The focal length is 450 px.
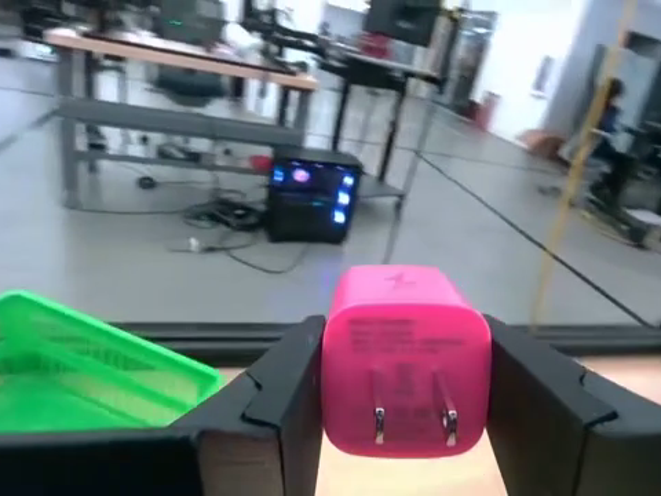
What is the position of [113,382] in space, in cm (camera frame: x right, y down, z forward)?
(-13.1, 8.2, 27.6)

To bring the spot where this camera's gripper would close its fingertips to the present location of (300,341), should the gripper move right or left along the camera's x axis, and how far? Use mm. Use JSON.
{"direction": "left", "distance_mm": 22}

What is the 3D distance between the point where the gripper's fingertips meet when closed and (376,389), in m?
0.024

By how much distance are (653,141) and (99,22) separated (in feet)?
14.116

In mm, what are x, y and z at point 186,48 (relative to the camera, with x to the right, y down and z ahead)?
(-780, -1084, 2476)

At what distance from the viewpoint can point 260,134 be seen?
8.214 ft

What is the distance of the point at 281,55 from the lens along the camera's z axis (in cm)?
259.7

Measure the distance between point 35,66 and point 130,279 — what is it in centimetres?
421.7

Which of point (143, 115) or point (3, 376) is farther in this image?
point (143, 115)

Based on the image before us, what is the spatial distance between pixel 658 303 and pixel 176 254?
9.357ft

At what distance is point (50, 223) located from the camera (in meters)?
2.246

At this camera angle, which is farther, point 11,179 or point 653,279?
point 653,279

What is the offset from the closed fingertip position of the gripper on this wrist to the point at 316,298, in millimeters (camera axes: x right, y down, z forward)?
(-79, 209, 1937)

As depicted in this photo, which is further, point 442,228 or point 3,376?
point 442,228

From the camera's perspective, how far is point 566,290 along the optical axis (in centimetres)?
261.3

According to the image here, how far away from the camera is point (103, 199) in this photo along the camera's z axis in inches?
102.00

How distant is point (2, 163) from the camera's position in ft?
9.160

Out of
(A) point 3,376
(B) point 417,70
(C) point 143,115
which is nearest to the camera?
(A) point 3,376

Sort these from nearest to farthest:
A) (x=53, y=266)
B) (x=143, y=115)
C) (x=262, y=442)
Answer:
1. (x=262, y=442)
2. (x=53, y=266)
3. (x=143, y=115)

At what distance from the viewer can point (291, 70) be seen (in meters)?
2.513

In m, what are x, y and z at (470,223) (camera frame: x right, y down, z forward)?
(1.071, -0.184, 3.362)

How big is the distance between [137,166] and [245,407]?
340.9cm

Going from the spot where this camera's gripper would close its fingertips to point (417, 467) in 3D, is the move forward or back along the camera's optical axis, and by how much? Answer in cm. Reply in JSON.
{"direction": "forward", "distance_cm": 18.1}

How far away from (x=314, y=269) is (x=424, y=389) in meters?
2.205

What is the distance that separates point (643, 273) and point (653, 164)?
4.603 ft

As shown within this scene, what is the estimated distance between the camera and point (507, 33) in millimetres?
5974

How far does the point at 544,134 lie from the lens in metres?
5.812
